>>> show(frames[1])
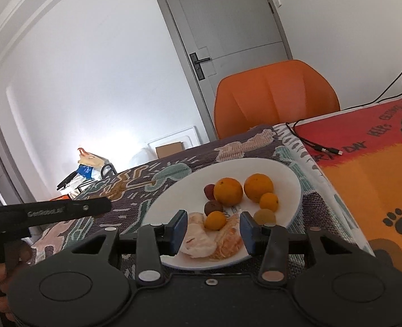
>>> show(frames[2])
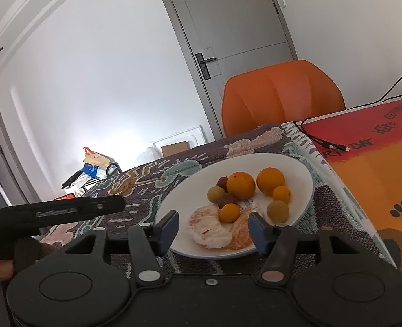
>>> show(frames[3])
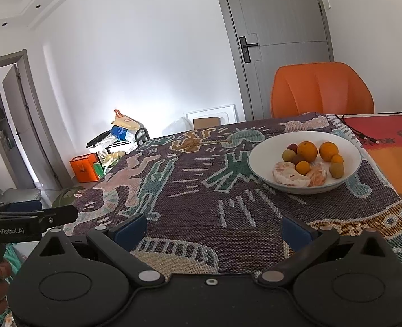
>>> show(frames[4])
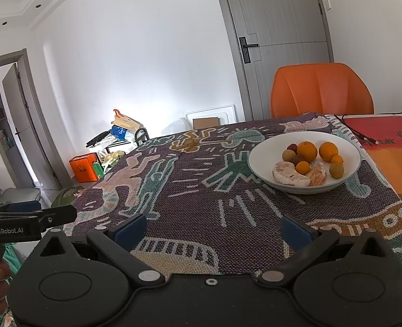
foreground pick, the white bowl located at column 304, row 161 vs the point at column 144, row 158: The white bowl located at column 304, row 161
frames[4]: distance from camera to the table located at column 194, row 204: 14.2 inches
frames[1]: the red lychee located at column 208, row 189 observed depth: 12.3 inches
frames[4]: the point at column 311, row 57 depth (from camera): 57.5 inches
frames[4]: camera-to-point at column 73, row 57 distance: 75.1 inches
